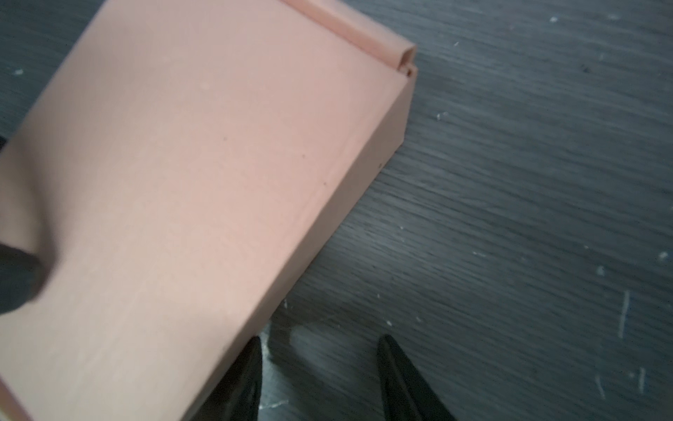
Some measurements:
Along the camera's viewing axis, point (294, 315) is 104 millimetres out.
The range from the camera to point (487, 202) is 97 millimetres.
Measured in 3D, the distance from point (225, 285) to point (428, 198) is 84 millimetres.
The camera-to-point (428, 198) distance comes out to 101 millimetres.
